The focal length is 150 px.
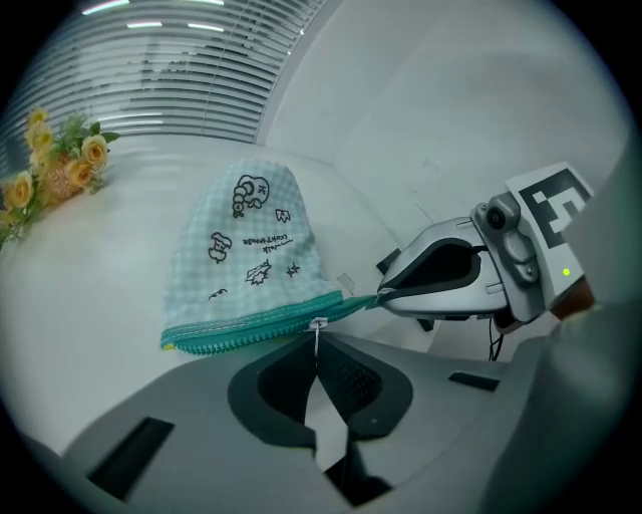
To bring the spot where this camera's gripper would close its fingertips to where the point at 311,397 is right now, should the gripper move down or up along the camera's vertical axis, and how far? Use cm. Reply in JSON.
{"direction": "down", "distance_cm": 6.9}

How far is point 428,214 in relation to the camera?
13.08 inches

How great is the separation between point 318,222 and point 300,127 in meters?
0.378

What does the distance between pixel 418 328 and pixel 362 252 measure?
17.4 centimetres

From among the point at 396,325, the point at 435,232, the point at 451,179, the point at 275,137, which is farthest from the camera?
the point at 275,137

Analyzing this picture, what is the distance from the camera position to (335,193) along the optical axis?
1.298 ft

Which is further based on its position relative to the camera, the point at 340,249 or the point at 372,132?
the point at 372,132

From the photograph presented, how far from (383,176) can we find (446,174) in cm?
18.4

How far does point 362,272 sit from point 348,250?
4.6cm

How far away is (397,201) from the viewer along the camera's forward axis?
39.4 cm

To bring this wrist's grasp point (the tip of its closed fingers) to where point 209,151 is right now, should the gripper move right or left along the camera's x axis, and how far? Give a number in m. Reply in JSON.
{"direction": "left", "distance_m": 0.265}

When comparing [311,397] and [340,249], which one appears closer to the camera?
[311,397]

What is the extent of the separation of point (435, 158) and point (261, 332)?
497 mm

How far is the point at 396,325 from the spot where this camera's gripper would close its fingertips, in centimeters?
15.6

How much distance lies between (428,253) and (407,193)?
1.086 ft

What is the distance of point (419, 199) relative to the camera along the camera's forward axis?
0.345 m

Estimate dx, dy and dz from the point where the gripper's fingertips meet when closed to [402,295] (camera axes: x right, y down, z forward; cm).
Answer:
(6.4, -2.0, 0.9)

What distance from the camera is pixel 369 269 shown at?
25.5 centimetres

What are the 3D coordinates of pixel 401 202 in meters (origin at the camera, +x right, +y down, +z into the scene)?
(0.234, -0.157, 0.385)

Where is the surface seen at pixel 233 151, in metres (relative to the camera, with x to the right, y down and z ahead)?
(-0.217, -0.269, 0.305)

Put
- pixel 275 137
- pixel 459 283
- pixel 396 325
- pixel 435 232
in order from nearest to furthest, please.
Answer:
pixel 459 283 → pixel 435 232 → pixel 396 325 → pixel 275 137

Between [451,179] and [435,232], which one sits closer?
[435,232]

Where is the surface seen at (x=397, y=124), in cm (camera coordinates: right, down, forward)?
(23.4, -39.7, 33.6)

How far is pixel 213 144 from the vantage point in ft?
0.955

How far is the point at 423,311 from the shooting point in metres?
0.104

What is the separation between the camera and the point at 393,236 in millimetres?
410

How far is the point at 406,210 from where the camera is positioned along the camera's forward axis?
0.377 metres
